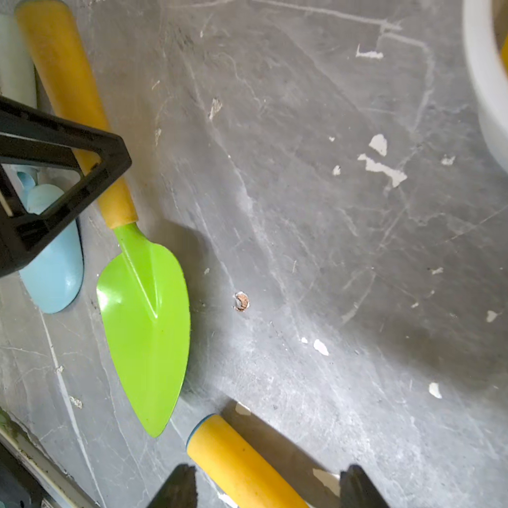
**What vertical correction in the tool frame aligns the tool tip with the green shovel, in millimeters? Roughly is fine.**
up: 6 millimetres

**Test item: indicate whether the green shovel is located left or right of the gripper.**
left

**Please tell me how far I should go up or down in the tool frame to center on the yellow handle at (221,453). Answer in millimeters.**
down: 58 millimetres

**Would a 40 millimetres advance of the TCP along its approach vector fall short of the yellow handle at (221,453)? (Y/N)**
Y

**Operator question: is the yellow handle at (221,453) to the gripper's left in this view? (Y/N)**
Y

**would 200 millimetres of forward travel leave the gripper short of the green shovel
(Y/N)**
N

